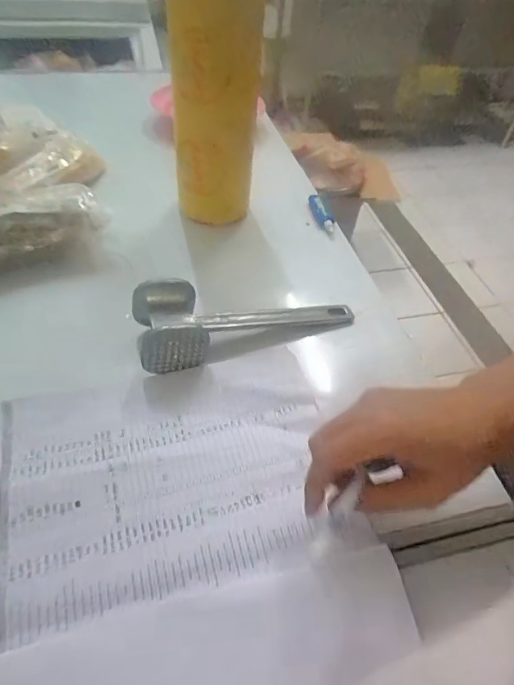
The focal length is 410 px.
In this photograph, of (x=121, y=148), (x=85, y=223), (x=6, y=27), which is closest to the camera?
(x=85, y=223)

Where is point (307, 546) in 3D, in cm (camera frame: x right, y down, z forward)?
(3.7, 15.1, 30.6)

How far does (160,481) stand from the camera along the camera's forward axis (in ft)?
1.085

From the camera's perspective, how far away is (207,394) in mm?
384

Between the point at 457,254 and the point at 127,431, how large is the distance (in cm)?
206.7

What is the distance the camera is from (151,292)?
0.394 meters

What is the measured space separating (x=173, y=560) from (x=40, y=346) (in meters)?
0.404

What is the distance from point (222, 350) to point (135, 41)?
1.993 meters

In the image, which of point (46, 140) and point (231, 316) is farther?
point (46, 140)

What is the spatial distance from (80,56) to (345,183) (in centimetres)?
135.0

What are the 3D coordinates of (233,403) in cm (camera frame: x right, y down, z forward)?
(-2.1, 5.6, 38.0)

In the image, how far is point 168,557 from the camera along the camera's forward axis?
0.296m

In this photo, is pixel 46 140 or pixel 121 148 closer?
pixel 46 140

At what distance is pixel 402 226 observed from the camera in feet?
6.138

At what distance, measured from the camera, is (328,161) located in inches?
62.62

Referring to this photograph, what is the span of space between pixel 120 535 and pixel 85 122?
1137mm

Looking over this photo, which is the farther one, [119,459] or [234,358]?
[234,358]

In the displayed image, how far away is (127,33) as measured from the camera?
1.763 meters

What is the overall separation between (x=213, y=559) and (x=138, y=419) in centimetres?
13.2

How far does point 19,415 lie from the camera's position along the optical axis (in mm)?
349

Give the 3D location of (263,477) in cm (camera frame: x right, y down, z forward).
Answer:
(0.5, 11.0, 33.6)

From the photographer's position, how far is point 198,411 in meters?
0.372

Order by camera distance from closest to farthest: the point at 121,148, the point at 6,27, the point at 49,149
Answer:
the point at 49,149 → the point at 121,148 → the point at 6,27
